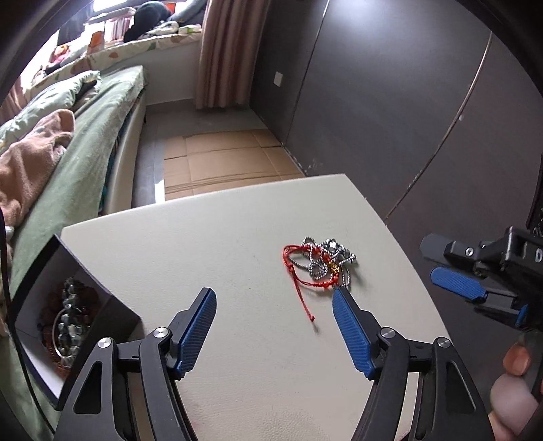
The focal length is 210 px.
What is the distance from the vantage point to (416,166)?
49.0 centimetres

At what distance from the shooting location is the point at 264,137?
3.974 ft

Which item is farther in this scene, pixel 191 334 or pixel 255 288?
pixel 255 288

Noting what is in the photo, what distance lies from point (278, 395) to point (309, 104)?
1.065 m

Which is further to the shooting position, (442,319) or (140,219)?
(442,319)

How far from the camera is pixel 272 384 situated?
0.144 m

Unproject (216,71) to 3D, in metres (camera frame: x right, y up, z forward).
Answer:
(-0.382, 1.113, 1.044)

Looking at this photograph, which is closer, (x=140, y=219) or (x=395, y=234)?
(x=140, y=219)

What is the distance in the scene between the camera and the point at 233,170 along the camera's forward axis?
97.2cm

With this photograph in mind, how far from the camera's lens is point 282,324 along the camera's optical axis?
17.9cm

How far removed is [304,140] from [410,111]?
597 mm

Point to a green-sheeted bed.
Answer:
(85, 163)

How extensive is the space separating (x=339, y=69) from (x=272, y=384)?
96.7 cm

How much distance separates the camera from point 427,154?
0.443m

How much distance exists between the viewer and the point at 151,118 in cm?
118.5

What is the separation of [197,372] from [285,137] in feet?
3.971

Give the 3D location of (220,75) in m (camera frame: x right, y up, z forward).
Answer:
(-0.367, 1.106, 1.094)

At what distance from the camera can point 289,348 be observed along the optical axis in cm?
16.6
